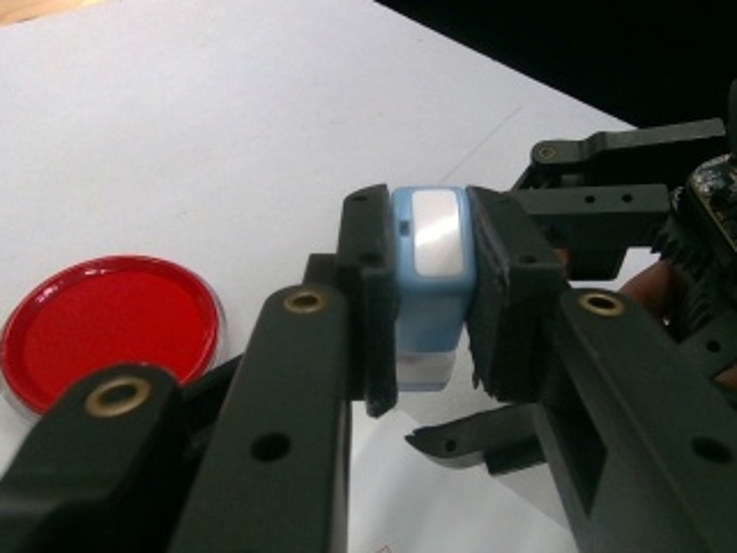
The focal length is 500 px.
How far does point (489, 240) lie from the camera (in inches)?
3.61

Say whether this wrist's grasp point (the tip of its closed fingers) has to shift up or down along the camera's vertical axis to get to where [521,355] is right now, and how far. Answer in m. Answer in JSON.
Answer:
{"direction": "down", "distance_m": 0.019}

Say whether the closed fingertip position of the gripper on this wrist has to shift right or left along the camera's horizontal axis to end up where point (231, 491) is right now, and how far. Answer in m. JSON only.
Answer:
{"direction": "left", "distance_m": 0.023}

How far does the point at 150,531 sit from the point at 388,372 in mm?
48

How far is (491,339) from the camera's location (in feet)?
0.292

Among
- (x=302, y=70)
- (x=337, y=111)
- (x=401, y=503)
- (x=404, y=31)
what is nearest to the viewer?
(x=401, y=503)

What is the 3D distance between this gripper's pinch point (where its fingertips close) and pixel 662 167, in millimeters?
93

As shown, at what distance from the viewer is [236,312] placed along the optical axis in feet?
0.744

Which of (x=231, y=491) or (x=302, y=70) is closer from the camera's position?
(x=231, y=491)

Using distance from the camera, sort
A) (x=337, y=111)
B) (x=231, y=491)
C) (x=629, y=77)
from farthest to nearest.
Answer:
(x=629, y=77) > (x=337, y=111) > (x=231, y=491)

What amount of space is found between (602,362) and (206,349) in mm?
164

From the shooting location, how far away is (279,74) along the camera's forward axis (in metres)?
0.362

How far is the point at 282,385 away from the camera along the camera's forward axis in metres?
0.062

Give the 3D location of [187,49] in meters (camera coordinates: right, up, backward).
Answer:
(-0.128, 0.160, -0.358)

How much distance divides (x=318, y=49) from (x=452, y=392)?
11.95 inches

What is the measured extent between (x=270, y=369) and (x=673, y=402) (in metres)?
0.049

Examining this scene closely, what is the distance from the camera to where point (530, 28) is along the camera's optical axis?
635 millimetres

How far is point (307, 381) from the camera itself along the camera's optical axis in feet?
0.208

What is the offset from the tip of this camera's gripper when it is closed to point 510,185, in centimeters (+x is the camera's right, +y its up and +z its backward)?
(8.5, 5.6, -22.2)

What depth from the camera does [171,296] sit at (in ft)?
0.696

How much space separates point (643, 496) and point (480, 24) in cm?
69.9

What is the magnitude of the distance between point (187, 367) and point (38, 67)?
23.9cm

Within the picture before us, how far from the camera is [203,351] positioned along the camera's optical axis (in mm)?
196

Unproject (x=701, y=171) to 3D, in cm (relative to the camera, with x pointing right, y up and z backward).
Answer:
(9.4, 3.0, -13.6)

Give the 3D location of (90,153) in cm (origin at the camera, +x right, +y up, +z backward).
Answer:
(-14.8, 6.6, -27.4)

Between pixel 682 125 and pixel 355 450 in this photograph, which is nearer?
pixel 682 125

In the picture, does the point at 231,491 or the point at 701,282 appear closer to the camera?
the point at 231,491
